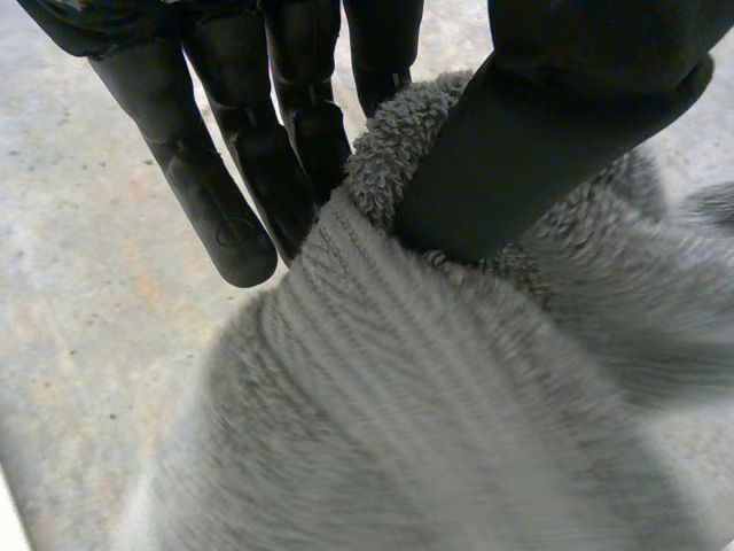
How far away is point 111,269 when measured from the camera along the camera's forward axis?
1.837ft

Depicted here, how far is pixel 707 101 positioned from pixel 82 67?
87.5 centimetres

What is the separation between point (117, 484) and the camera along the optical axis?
499 millimetres

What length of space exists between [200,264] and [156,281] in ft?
0.187

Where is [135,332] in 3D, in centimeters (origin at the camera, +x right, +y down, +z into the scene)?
(-28.0, 6.4, 54.1)

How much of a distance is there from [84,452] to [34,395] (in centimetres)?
9.3

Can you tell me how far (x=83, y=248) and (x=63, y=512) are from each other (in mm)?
306

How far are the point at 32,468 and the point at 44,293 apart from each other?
20.4 cm

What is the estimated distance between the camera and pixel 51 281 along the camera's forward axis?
556 mm

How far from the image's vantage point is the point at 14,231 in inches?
22.51

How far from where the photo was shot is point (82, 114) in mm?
612

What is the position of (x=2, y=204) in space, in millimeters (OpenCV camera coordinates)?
(-474, -97, 579)

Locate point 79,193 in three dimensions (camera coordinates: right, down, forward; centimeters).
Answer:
(-37.8, -11.3, 58.5)

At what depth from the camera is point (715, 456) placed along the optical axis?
19.95 inches

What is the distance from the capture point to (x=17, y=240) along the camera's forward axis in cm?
56.9

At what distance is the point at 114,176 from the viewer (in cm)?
59.0

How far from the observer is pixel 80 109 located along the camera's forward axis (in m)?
0.614

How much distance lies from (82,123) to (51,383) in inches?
13.65
